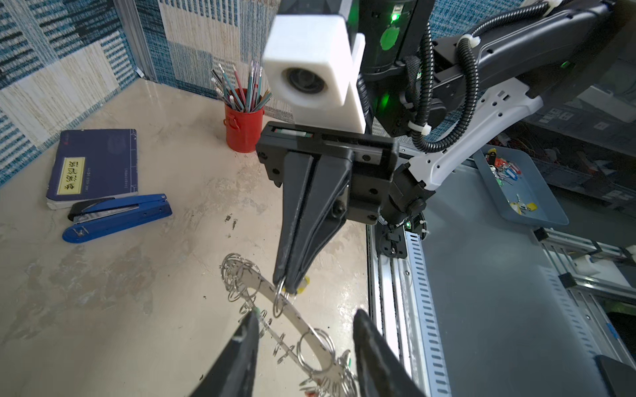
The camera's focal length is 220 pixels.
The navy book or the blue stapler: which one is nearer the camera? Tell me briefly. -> Should be the blue stapler.
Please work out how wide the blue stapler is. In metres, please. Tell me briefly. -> Around 0.060 meters across.
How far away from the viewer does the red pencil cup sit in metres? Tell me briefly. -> Approximately 0.523 meters.
